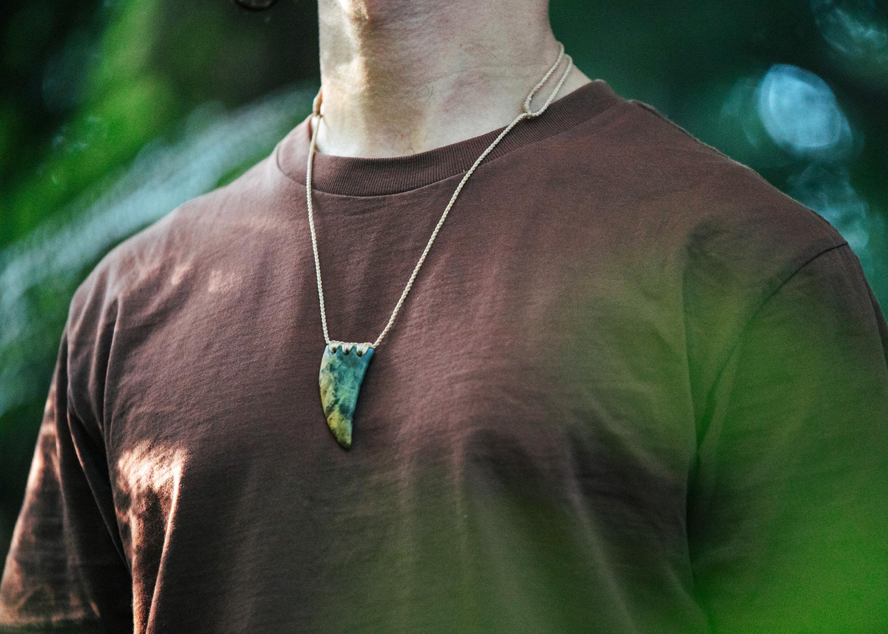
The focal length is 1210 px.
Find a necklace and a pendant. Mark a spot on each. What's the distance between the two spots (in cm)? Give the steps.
Necklace: pixel (338, 351), depth ≈ 66.4 cm
Pendant: pixel (342, 385), depth ≈ 65.2 cm
Offset across the image ≈ 1.8 cm
Depth offset = 66.4 - 65.2 = 1.2 cm
Total distance = √(offset across the image² + depth offset²) = √(1.8² + 1.2²) = 2.2 cm
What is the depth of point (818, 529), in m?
0.60
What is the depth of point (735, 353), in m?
0.62
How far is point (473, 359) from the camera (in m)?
0.63
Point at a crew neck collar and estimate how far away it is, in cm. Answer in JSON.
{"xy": [437, 156], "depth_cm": 70.8}
